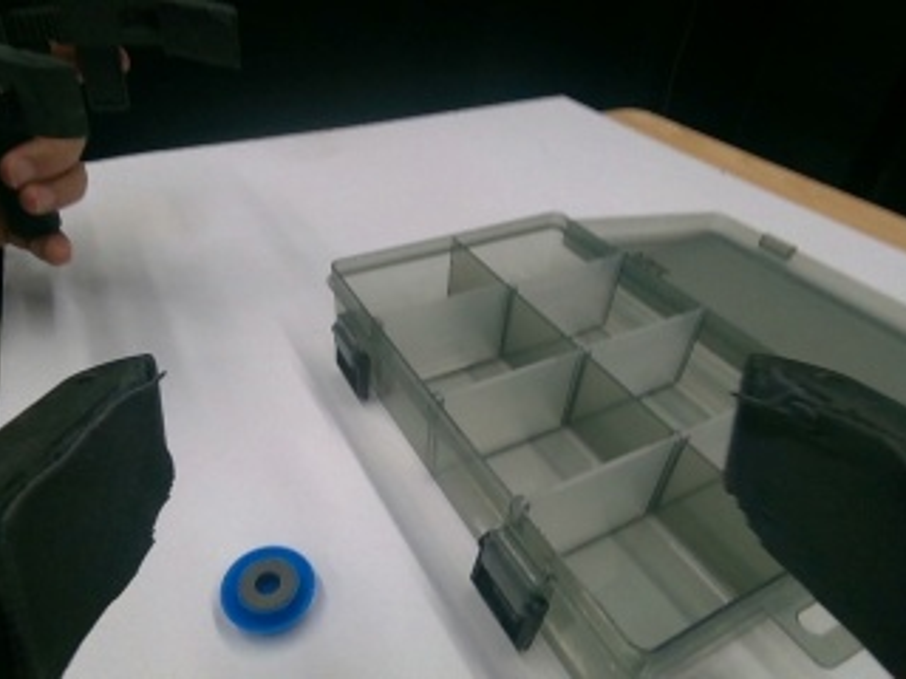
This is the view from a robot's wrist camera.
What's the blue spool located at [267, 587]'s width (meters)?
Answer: 0.027m
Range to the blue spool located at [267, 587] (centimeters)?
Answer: 19.3cm
